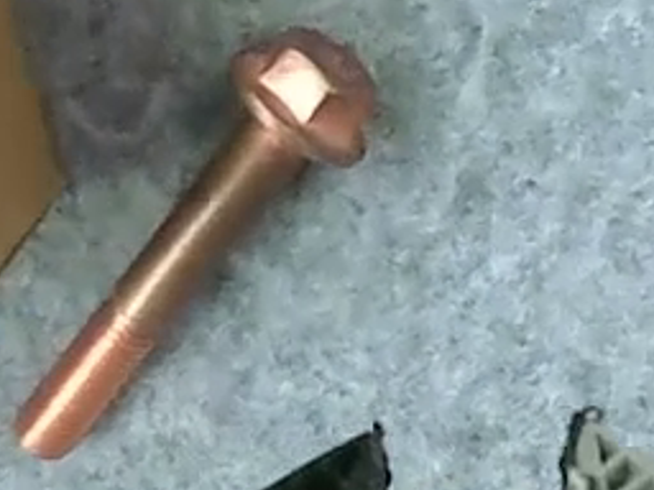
If you measured straight from pixel (x=200, y=327) to the copper bolt located at (x=187, y=264) with a ruler, what would you get?
around 14mm

Compute the depth of the copper bolt located at (x=187, y=264) in camera coordinates.
around 163mm

How far away from the viewer does pixel (x=282, y=1) sit?
around 154mm

Looking at this photo, what's the depth of pixel (x=34, y=174)?
around 158mm

